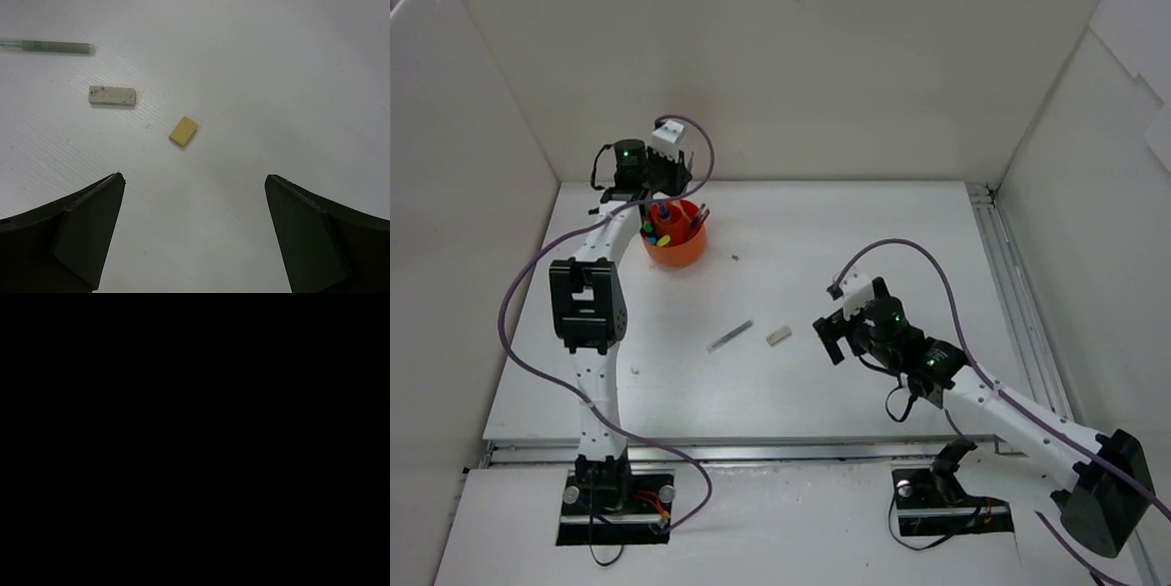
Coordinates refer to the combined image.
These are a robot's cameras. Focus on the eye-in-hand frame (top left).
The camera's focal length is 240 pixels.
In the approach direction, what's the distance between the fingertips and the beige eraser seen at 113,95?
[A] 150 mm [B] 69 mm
[A]
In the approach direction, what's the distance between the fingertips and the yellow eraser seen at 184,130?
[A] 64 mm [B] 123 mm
[B]
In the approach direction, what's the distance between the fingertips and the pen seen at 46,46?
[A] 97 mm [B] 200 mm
[B]
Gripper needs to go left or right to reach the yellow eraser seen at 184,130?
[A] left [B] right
[A]
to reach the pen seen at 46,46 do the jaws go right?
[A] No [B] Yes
[A]
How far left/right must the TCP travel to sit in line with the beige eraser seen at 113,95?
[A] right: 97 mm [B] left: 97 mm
[B]
